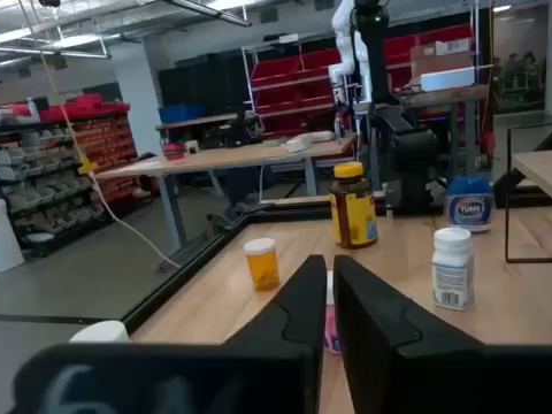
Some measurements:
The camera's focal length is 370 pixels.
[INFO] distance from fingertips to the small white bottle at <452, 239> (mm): 337
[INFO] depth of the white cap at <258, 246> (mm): 521
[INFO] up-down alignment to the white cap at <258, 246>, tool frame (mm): 170 down
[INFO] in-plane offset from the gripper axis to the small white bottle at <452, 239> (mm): 156 to the right; 114 down
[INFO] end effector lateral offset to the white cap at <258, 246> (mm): 71 to the left
